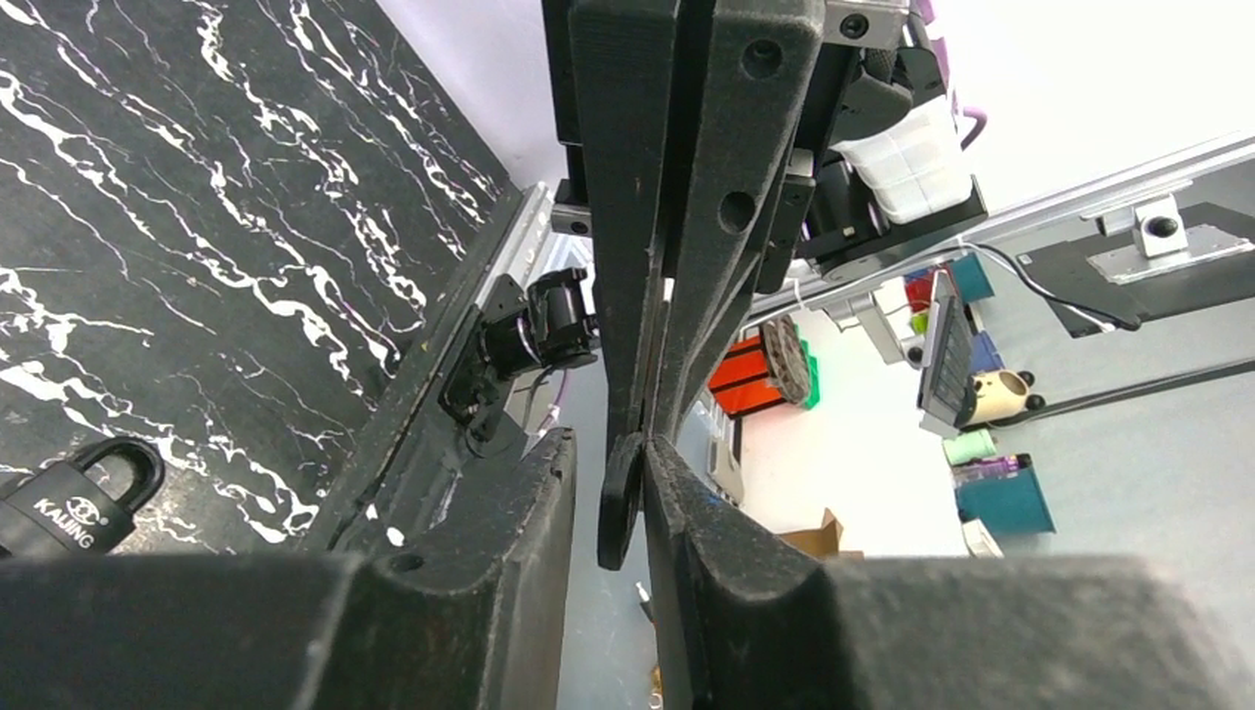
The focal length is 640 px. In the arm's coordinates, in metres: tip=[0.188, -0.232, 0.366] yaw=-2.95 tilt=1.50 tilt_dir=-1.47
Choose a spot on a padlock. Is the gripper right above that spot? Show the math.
Padlock: pixel (62, 518)
Where the gripper would land: (11, 610)
Error right in the picture ~ -0.006 m (measured parallel to the ground, though from here the point appears right of the landing spot)
Error up in the picture ~ 0.040 m
Picture right, in the arm's axes = (cos(yaw), sin(yaw)) = (cos(-2.95), sin(-2.95)) = (-0.982, -0.190)
Picture up, in the arm's axes = (-sin(yaw), cos(yaw)) = (0.190, -0.982)
Move = error right * picture right + error up * picture up = -0.006 * (-0.982, -0.190) + 0.040 * (0.190, -0.982) = (0.013, -0.038) m
Target = tip + move = (0.188, -0.232) + (0.013, -0.038) = (0.201, -0.270) m
Distance to move = sqrt(0.013**2 + (-0.038)**2) = 0.040 m
Lined up (within 0.02 m)? 0.040 >= 0.02, so no
